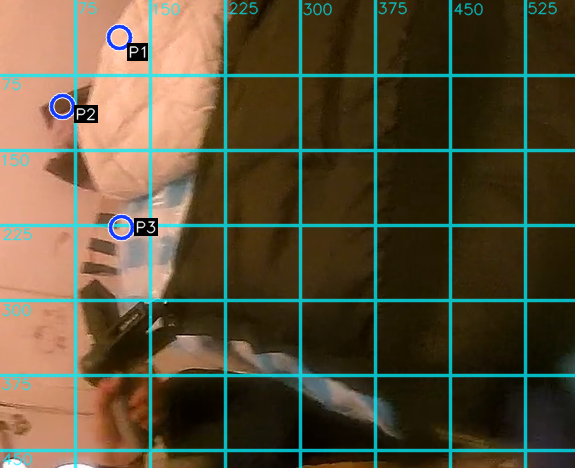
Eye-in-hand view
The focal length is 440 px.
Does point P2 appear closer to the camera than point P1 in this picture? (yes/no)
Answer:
No
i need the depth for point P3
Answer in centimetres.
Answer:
~92.0 cm
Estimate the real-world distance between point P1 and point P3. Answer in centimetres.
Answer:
~39.1 cm
